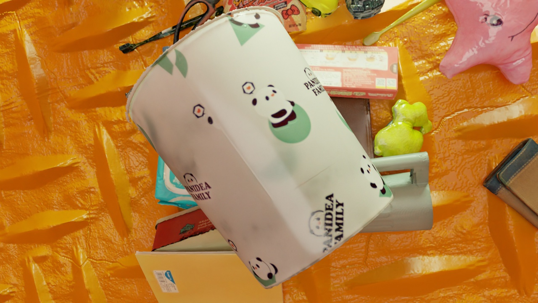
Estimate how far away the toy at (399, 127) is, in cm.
55.5
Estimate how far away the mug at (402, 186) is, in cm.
54.0
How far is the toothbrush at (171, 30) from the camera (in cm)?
61.8
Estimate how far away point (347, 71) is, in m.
0.550
